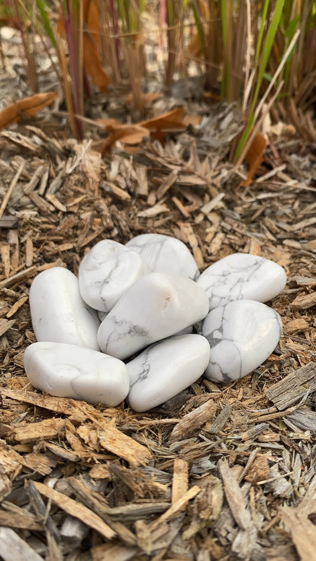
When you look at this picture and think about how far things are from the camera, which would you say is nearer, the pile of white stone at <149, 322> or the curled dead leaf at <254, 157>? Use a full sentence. Looking at the pile of white stone at <149, 322> and the curled dead leaf at <254, 157>, the camera sits closer to the pile of white stone.
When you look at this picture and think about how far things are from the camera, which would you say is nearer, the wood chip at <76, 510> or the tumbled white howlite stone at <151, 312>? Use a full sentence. Looking at the wood chip at <76, 510> and the tumbled white howlite stone at <151, 312>, the camera sits closer to the wood chip.
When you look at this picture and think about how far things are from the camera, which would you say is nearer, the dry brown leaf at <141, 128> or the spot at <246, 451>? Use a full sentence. Looking at the dry brown leaf at <141, 128> and the spot at <246, 451>, the camera sits closer to the spot at <246, 451>.
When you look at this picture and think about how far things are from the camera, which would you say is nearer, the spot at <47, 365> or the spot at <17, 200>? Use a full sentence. Looking at the spot at <47, 365> and the spot at <17, 200>, the camera sits closer to the spot at <47, 365>.
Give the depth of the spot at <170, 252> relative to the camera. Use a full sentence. The spot at <170, 252> has a depth from the camera of 25.7 cm.
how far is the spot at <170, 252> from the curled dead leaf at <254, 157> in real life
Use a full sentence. distance from the curled dead leaf at <254, 157> to the spot at <170, 252> is roughly 8.1 cm
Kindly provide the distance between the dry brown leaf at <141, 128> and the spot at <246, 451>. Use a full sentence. The vector from the dry brown leaf at <141, 128> to the spot at <246, 451> has a length of 16.0 cm.
